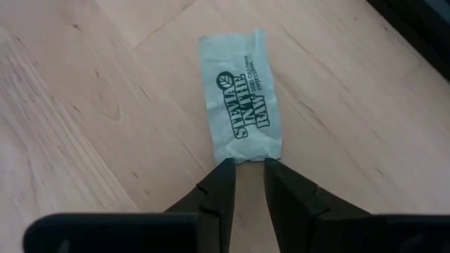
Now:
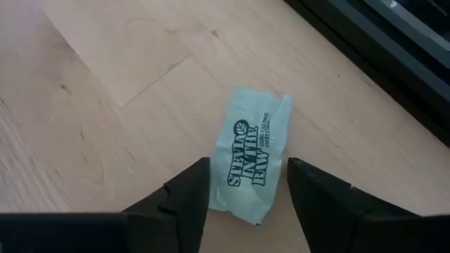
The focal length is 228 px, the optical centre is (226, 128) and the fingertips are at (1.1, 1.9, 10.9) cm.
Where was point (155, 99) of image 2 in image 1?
[167, 39]
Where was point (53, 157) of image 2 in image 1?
[71, 95]
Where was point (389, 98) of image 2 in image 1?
[406, 42]
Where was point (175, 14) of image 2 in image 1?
out of view
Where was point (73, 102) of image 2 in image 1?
[86, 41]
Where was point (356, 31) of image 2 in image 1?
out of view
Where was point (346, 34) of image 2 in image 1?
out of view
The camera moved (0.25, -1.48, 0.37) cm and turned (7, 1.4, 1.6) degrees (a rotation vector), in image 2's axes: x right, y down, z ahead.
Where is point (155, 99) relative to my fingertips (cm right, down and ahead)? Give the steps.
In image 1: (167, 39)
Lens distortion: small
Corrected for the turn = (167, 39) rotated by (-7, -1.4, -1.6) degrees = (161, 71)
Disparity in y = 71 - 99 = -28 px
Pixels from centre = 71 - 128 = -57 px
Depth = (focal length * move down - pixels from centre * move ahead) / disparity = (228 * (-1.48) - (-57) * 0.37) / (-28) = (-337.44 - (-21.09)) / (-28) = -316.35 / (-28) = 11.3 cm
Right of the camera = (x - centre x) * depth / focal length = (155 - 226) * 11.3 / 228 = -3.5 cm
Down from the camera = (y - centre y) * depth / focal length = (99 - 128) * 11.3 / 228 = -1.4 cm
Offset = (right, down, depth) - fingertips = (-3.5, -1.4, 11.3) - (1.1, 1.9, 10.9) = (-4.6, -3.3, 0.4) cm
Is that point where the fingertips would close? no
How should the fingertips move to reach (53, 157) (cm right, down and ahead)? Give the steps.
In image 1: (71, 95)
Lens distortion: small
Corrected for the turn = (71, 95) rotated by (-7, -1.4, -1.6) degrees = (64, 127)
Disparity in y = 127 - 157 = -30 px
Pixels from centre = 127 - 128 = -1 px
Depth = (focal length * move down - pixels from centre * move ahead) / disparity = (228 * (-1.48) - (-1) * 0.37) / (-30) = (-337.44 - (-0.37)) / (-30) = -337.07 / (-30) = 11.2 cm
Right of the camera ≈ -8.7 cm
Down from the camera ≈ 1.5 cm
Offset = (right, down, depth) - fingertips = (-8.7, 1.5, 11.2) - (1.1, 1.9, 10.9) = (-9.8, -0.4, 0.3) cm
Is that point where the fingertips would close? no
